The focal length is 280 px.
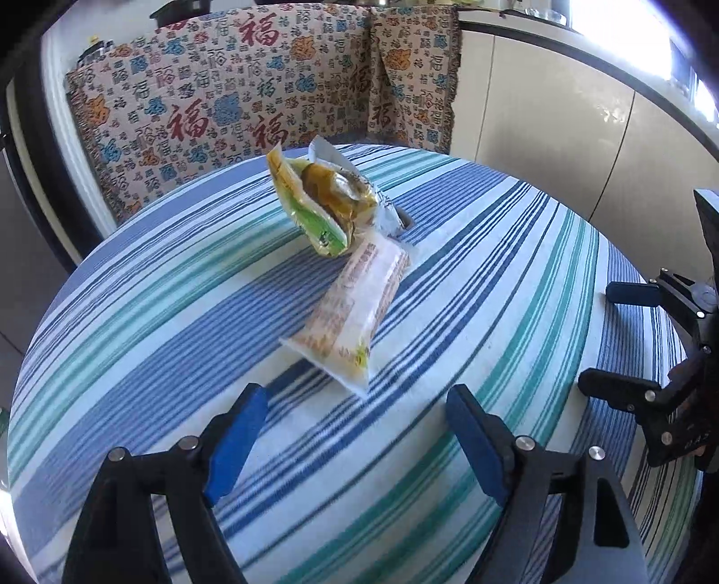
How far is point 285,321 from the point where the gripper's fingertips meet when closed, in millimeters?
48

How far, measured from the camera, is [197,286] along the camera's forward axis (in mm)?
160

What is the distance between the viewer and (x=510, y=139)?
58.3cm

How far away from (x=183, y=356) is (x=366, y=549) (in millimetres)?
128

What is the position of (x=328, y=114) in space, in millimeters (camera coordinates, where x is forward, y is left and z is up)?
(746, 87, 644)

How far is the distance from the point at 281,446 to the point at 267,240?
0.454 feet

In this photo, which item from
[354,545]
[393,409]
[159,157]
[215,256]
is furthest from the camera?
[159,157]

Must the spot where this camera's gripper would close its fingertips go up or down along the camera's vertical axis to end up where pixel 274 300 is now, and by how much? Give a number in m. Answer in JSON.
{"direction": "up", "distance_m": 0.041}

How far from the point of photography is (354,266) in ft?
0.465

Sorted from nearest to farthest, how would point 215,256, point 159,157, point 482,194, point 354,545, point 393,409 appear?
point 354,545 → point 393,409 → point 215,256 → point 482,194 → point 159,157

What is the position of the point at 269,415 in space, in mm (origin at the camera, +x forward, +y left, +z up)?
(113, 37, -46)

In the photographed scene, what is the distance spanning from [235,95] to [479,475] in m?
0.850

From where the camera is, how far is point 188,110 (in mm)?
472

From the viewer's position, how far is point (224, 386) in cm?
12.0

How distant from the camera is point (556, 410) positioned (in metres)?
0.109

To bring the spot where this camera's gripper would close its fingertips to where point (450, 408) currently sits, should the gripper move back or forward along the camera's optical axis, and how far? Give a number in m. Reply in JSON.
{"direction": "back", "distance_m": 0.023}

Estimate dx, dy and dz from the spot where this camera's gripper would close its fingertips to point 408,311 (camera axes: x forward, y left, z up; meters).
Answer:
(0.018, -0.029, 0.034)

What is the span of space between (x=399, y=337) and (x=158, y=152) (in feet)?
2.489

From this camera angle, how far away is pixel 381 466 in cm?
10.0

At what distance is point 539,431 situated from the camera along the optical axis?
0.341 feet

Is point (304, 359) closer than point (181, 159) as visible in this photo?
Yes

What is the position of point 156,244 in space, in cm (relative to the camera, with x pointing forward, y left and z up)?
(19.2, 17.2, 5.8)

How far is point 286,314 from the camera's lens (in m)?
0.147

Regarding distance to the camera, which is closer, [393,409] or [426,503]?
[426,503]

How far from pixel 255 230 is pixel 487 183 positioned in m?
0.241

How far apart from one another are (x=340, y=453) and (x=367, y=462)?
0.012m
